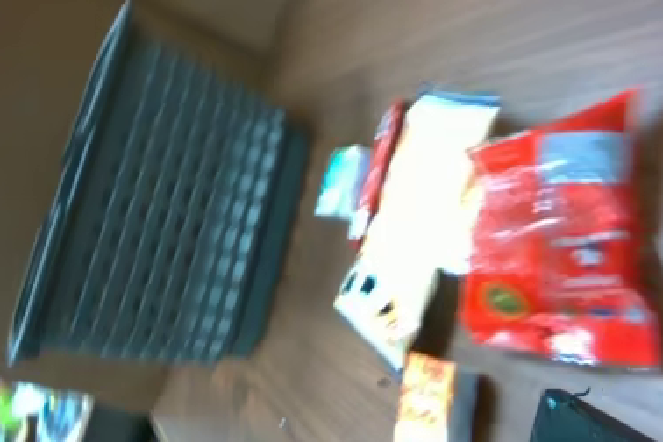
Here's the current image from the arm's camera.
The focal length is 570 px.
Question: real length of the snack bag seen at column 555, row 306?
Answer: about 14 cm

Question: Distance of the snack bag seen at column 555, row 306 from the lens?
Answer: about 32 cm

